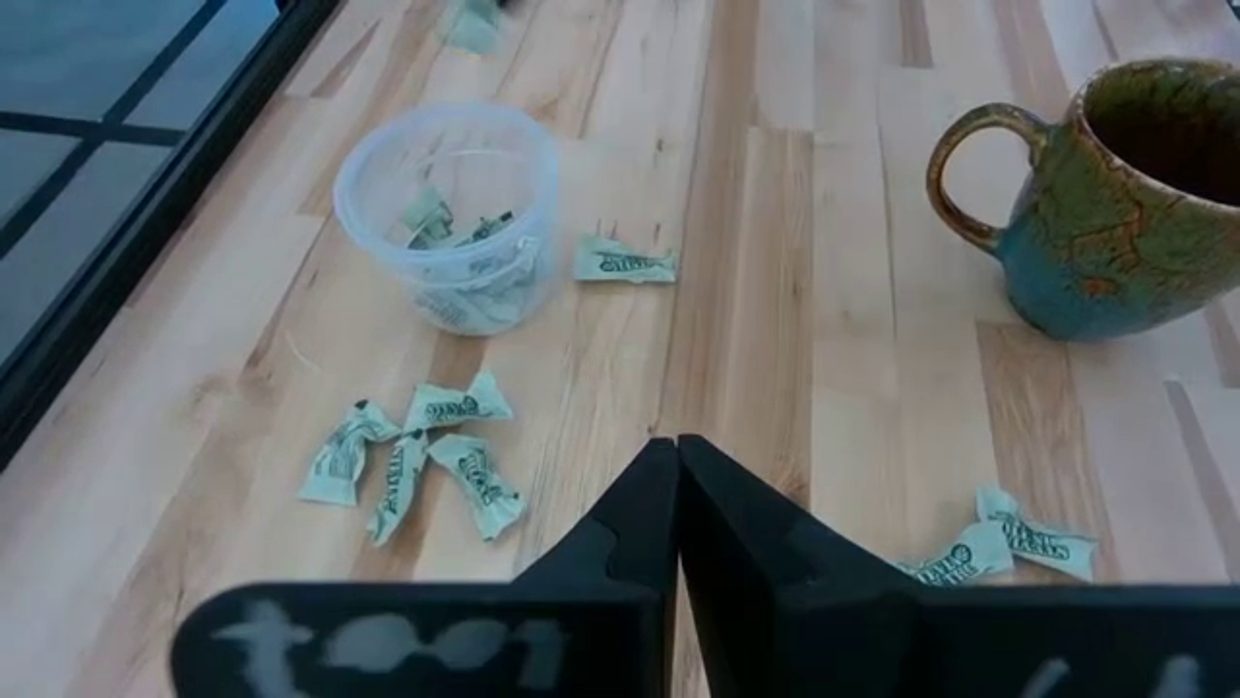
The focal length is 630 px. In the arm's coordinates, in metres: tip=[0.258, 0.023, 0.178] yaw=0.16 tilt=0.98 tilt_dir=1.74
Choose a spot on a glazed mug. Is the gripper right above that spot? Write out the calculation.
Glazed mug: at (1116, 243)
Spot straight below the gripper: (658, 663)
Error right in the picture: about 0.194 m
Error up in the picture: about 0.141 m
Picture right, in the arm's axes = (cos(yaw), sin(yaw)) = (cos(0.16), sin(0.16)) = (0.987, 0.159)
Picture up, in the arm's axes = (-sin(yaw), cos(yaw)) = (-0.159, 0.987)
Move = error right * picture right + error up * picture up = 0.194 * (0.987, 0.159) + 0.141 * (-0.159, 0.987) = (0.169, 0.170) m
Goal = tip + move = (0.258, 0.023) + (0.169, 0.170) = (0.427, 0.193) m
Distance to move = sqrt(0.169^2 + 0.170^2) = 0.240 m
Lined up (within 0.02 m)? 0.240 >= 0.02, so no
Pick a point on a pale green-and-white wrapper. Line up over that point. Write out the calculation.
Pale green-and-white wrapper: at (1049, 545)
Spot straight below the gripper: (658, 663)
Error right in the picture: about 0.169 m
Error up in the picture: about 0.042 m
Picture right, in the arm's axes = (cos(yaw), sin(yaw)) = (cos(0.16), sin(0.16)) = (0.987, 0.159)
Picture up, in the arm's axes = (-sin(yaw), cos(yaw)) = (-0.159, 0.987)
Move = error right * picture right + error up * picture up = 0.169 * (0.987, 0.159) + 0.042 * (-0.159, 0.987) = (0.160, 0.068) m
Goal = tip + move = (0.258, 0.023) + (0.160, 0.068) = (0.418, 0.091) m
Distance to move = sqrt(0.160^2 + 0.068^2) = 0.174 m
Lined up before the move (within 0.02 m)? 0.174 >= 0.02, so no
